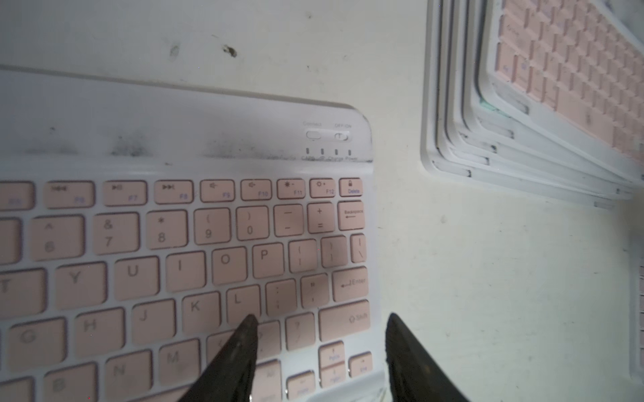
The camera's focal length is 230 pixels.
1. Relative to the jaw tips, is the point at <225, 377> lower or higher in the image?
Lower
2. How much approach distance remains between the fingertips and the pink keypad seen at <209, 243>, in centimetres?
Approximately 1.4 centimetres
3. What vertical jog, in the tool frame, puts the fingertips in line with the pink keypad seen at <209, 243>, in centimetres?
2.9 centimetres up
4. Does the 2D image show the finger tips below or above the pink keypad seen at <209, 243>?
Below
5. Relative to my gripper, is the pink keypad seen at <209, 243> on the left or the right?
Left
